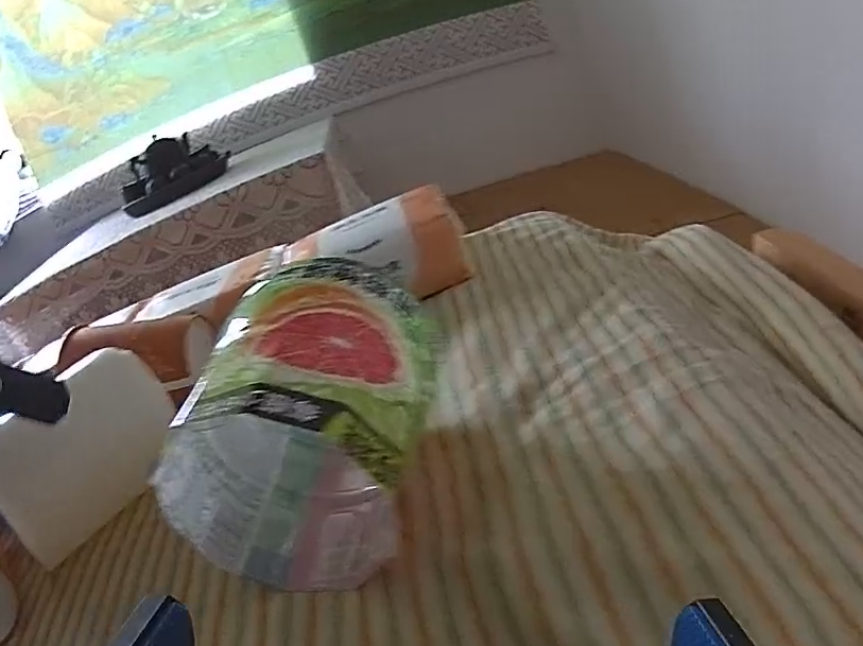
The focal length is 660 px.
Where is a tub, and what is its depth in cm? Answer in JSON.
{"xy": [300, 430], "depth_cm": 17.6}
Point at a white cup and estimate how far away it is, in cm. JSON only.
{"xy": [88, 451], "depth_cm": 26.7}
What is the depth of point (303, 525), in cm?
19.9
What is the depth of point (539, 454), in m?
0.240
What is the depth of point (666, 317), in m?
0.286
